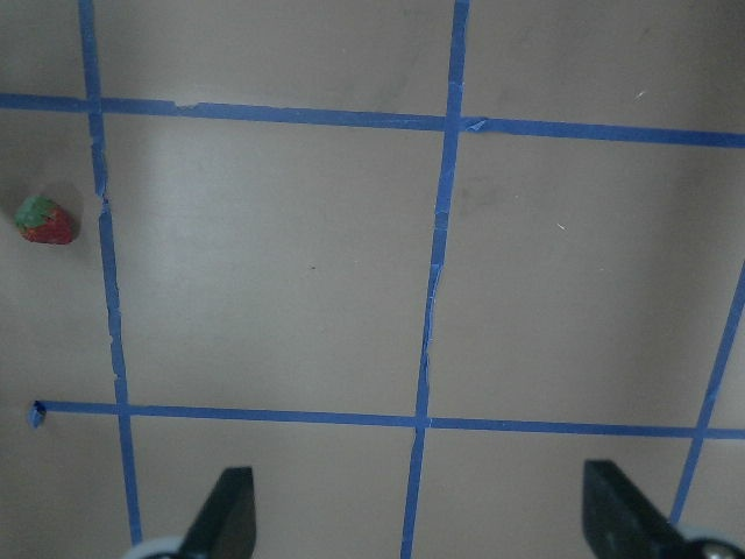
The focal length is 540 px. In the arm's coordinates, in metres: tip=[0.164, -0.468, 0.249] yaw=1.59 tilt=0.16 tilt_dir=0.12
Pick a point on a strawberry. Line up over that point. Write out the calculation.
Strawberry: at (42, 221)
Where the gripper would land: (387, 272)
Gap right in the picture ≈ -0.231 m
Gap up in the picture ≈ 0.048 m
Picture right, in the arm's axes = (cos(yaw), sin(yaw)) = (cos(1.59), sin(1.59)) = (-0.019, 1.000)
Picture up, in the arm's axes = (-sin(yaw), cos(yaw)) = (-1.000, -0.019)
Move = gap right × picture right + gap up × picture up = -0.231 × (-0.019, 1.000) + 0.048 × (-1.000, -0.019) = (-0.044, -0.232) m
Goal = tip + move = (0.164, -0.468) + (-0.044, -0.232) = (0.120, -0.700) m
Length of the move = √((-0.044)² + (-0.232)²) = 0.236 m
Lined up before the move (within 0.02 m)? 0.236 ≥ 0.02, so no
